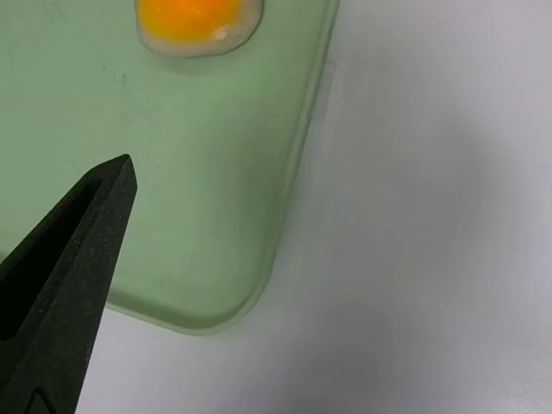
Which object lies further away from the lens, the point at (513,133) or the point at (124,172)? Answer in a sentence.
Of the point at (513,133) and the point at (124,172), the camera is farther from the point at (513,133).
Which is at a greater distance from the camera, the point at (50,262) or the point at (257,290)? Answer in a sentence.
Of the point at (50,262) and the point at (257,290), the more distant from the viewpoint is the point at (257,290).
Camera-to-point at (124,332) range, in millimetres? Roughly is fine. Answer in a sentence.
Looking through the camera, the point at (124,332) is about 275 mm away.
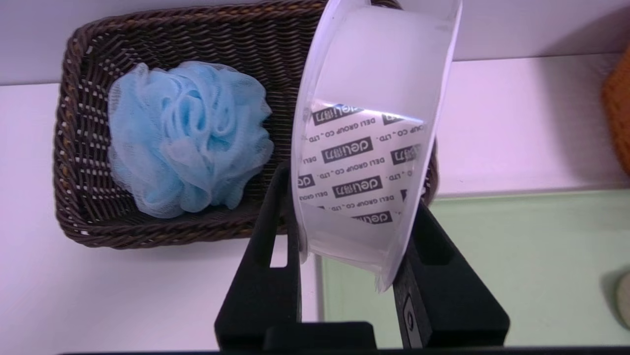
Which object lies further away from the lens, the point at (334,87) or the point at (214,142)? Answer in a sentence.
Of the point at (334,87) and the point at (214,142), the camera is farther from the point at (214,142).
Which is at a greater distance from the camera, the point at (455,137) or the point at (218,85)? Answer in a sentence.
Of the point at (455,137) and the point at (218,85), the more distant from the viewpoint is the point at (455,137).
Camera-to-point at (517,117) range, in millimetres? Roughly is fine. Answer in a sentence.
Looking through the camera, the point at (517,117) is about 359 mm away.
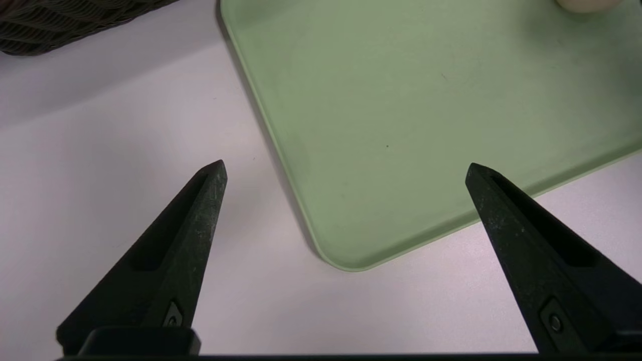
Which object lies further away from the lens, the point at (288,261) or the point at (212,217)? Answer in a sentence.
Of the point at (288,261) and the point at (212,217), the camera is farther from the point at (288,261).
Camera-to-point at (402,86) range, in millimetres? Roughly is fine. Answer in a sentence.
Looking through the camera, the point at (402,86) is about 280 mm away.
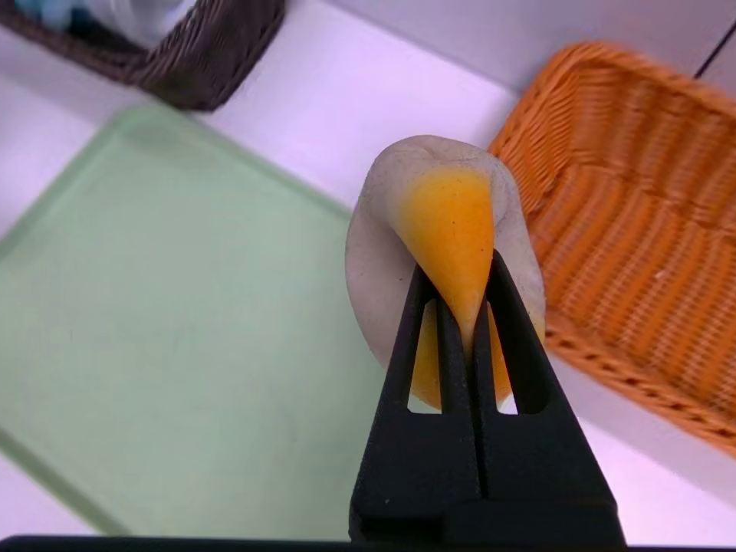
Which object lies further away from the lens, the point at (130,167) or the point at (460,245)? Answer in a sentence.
Of the point at (130,167) and the point at (460,245), the camera is farther from the point at (130,167).
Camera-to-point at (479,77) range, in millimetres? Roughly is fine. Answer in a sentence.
Looking through the camera, the point at (479,77) is about 419 mm away.
